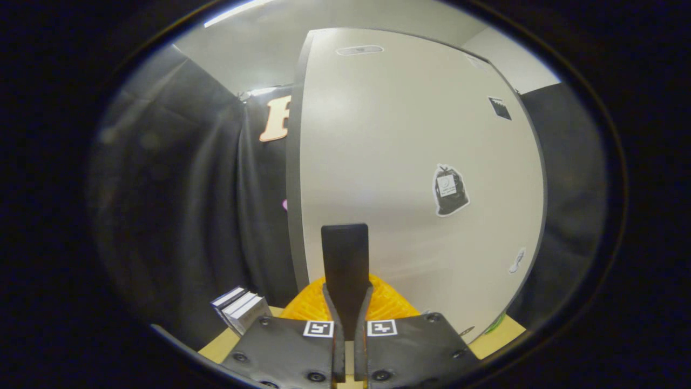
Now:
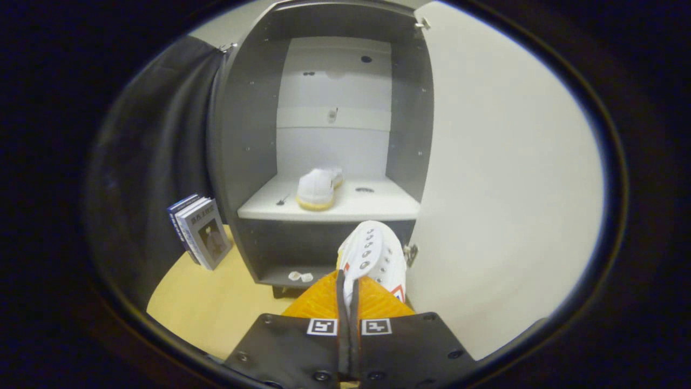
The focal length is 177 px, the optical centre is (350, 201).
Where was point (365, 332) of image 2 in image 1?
on the gripper
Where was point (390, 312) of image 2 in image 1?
on the gripper
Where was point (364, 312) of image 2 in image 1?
on the gripper
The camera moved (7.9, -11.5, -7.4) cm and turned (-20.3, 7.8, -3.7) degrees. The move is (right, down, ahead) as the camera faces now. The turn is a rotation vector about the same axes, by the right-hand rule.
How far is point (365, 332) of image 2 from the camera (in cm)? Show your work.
Match in image 1: it moves with the camera, so can't triangulate
Depth by eye ~ 5.9 cm
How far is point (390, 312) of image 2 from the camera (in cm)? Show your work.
Match in image 1: it moves with the camera, so can't triangulate
Depth by eye ~ 8.2 cm
